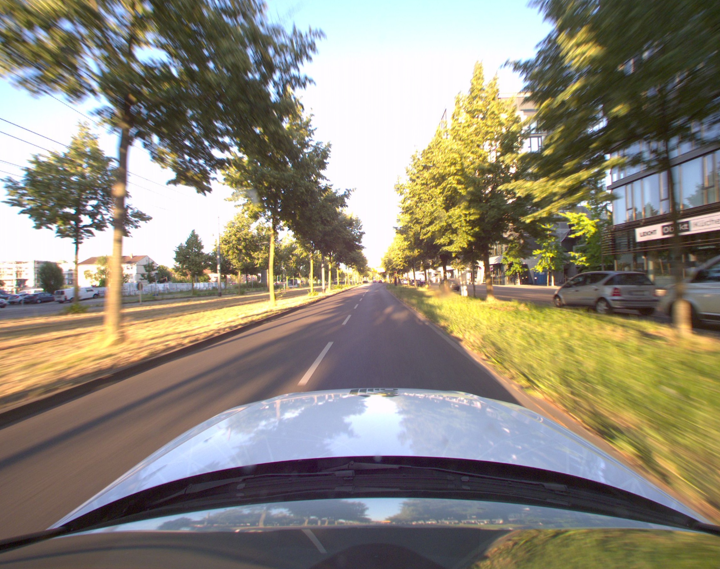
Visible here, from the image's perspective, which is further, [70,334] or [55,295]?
[55,295]

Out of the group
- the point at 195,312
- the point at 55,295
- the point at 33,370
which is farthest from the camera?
the point at 55,295

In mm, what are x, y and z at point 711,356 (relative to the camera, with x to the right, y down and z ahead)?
(5849, 1180, 4748)

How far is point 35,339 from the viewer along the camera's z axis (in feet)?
27.8

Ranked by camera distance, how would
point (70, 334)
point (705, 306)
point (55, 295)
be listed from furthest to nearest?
1. point (55, 295)
2. point (70, 334)
3. point (705, 306)

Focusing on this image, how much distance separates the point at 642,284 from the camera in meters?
9.68

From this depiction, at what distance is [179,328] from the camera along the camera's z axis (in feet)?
30.9

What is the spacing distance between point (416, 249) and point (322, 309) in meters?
11.5

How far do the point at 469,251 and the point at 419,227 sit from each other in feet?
17.0

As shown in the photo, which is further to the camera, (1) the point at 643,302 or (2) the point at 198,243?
(2) the point at 198,243

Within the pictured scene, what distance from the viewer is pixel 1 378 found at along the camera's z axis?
177 inches

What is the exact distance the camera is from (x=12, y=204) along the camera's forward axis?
14.9 m

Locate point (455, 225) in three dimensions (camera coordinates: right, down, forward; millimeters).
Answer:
(4303, -2602, 13001)

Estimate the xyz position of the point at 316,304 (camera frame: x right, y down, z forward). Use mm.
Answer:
(-2709, 1216, 18696)

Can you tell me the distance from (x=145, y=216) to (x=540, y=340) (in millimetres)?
23216

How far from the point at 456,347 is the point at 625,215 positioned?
1000 inches

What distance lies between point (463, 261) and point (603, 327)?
11.4 meters

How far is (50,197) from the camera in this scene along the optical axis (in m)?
15.2

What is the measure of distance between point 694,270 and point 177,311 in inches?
770

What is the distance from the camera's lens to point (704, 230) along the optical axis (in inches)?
624

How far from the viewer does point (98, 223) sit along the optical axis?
17786mm

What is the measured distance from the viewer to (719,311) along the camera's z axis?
663cm

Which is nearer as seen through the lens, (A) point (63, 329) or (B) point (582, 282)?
(A) point (63, 329)
